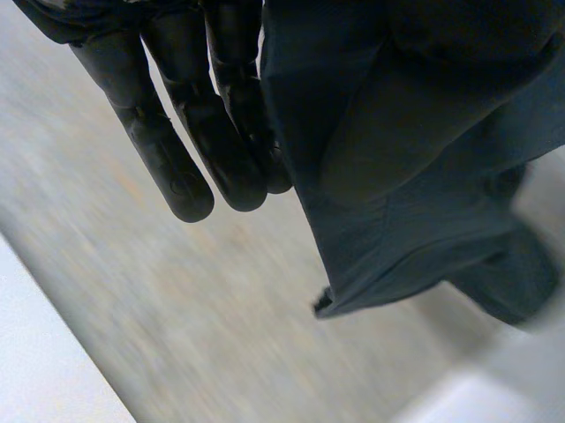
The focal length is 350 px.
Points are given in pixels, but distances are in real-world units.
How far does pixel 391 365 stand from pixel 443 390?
88mm

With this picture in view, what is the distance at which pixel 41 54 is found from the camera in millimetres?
615

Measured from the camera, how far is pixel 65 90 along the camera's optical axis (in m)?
0.609

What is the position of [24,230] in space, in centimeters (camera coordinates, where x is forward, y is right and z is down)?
(59.2, -44.7, 2.8)

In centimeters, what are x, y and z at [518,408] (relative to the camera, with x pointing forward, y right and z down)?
(43.3, 29.7, 24.5)

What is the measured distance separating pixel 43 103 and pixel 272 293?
0.523 meters

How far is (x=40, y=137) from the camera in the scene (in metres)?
0.604

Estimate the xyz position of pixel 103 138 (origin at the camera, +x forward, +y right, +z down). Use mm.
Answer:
(601, -314, -133)

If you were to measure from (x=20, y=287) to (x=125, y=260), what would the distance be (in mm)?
178

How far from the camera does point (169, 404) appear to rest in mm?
567

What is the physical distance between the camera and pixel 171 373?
57.1cm

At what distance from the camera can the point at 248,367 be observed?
1.868 ft

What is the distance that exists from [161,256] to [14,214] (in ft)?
0.882

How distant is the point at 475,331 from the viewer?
568 mm

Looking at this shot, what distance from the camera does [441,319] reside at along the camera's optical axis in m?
0.571

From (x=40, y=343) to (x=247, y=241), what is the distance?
0.379m

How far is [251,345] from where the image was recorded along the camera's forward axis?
22.52 inches

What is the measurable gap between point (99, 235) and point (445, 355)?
0.614 metres
